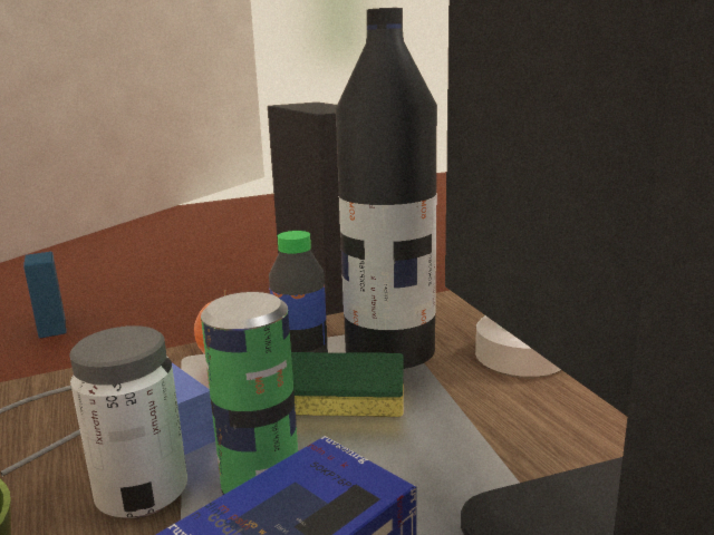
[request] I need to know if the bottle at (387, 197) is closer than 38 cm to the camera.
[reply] No.
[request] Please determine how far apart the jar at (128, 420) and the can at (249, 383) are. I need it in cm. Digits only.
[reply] 7.6
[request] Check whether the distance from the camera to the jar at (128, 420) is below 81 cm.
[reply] Yes.
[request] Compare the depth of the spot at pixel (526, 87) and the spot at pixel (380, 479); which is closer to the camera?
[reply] spot at pixel (380, 479)
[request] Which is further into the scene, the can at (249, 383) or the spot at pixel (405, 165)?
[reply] spot at pixel (405, 165)
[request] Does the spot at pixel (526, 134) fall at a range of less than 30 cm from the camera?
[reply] No.
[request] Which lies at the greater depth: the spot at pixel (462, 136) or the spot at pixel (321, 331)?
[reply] spot at pixel (321, 331)
